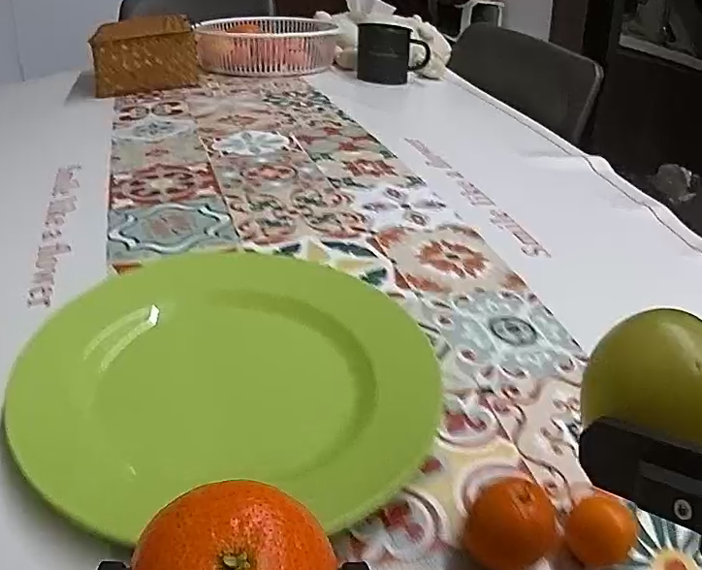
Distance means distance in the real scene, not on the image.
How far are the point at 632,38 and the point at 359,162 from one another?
201.0 centimetres

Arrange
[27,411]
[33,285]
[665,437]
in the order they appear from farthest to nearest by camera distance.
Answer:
1. [33,285]
2. [27,411]
3. [665,437]

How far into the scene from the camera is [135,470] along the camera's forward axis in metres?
0.244

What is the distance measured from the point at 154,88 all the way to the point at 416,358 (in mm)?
720

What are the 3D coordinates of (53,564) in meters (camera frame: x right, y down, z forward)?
(-0.121, 0.113, 0.203)

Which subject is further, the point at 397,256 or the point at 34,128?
the point at 34,128

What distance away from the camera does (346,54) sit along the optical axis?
39.65 inches

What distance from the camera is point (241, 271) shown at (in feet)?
1.217

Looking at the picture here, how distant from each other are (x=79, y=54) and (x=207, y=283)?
1.740 meters

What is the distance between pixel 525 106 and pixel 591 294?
566mm

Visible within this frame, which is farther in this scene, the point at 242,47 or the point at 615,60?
the point at 615,60

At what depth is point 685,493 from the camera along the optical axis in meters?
0.116

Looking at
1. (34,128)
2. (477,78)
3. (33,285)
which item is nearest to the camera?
(33,285)

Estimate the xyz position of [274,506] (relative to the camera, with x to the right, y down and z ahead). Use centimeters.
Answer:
(-1.3, 4.0, 10.2)

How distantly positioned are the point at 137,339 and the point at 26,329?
0.084 m

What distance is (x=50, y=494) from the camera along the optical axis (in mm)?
210

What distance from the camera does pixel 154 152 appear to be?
611 mm

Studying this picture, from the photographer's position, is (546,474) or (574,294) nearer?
(546,474)

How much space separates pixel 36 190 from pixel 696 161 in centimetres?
260.6

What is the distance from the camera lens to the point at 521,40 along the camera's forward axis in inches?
37.10

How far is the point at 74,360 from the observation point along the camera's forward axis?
0.953 feet

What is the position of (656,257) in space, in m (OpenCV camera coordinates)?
(0.290, -0.041, 0.515)

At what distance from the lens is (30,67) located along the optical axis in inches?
65.83
